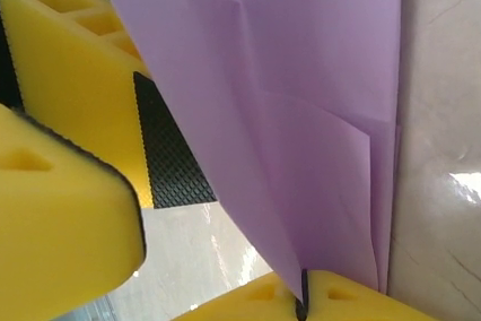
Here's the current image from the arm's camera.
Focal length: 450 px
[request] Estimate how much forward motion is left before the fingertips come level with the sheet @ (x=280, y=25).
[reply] Roughly 1.5 centimeters.
